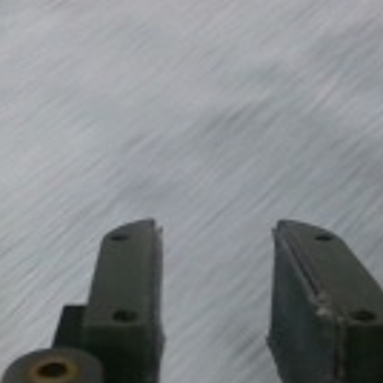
Input: Point (x=118, y=264) — depth? Give it in centimeters.
Output: 9.2
Input: How do point (x=169, y=1) and point (x=172, y=292) compare, which is closer to the camera?
Output: point (x=172, y=292)
Input: I need the actual distance from point (x=169, y=1) to point (x=172, y=292), not the on-screen one. Give it in centimeters.
Output: 13.2
Input: Which is nearest the camera out of point (x=115, y=304) and point (x=21, y=118)?
Output: point (x=115, y=304)
